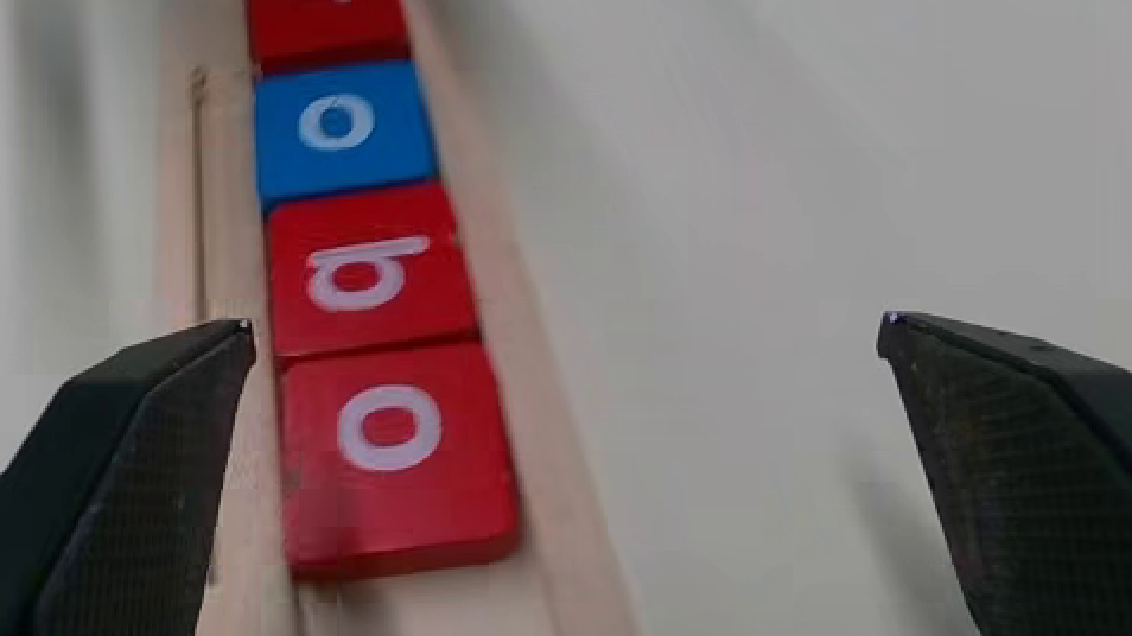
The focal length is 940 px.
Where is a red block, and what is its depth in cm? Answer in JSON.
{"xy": [397, 456], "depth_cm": 13.3}
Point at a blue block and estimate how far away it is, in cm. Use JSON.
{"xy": [342, 129], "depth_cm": 17.1}
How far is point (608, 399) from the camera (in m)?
0.153
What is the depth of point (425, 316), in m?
0.147
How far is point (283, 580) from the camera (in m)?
0.131
